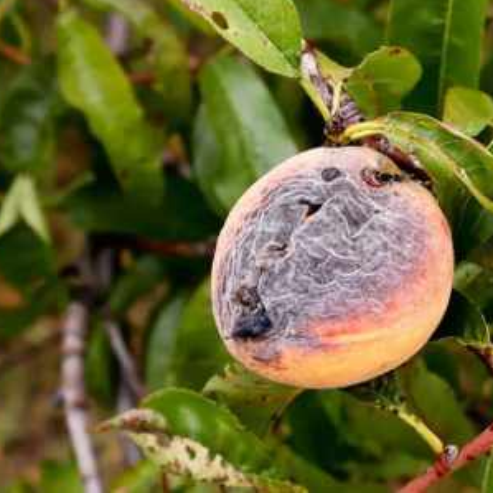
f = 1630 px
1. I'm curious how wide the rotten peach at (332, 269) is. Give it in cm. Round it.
6 centimetres
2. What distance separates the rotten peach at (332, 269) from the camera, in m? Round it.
0.41 metres
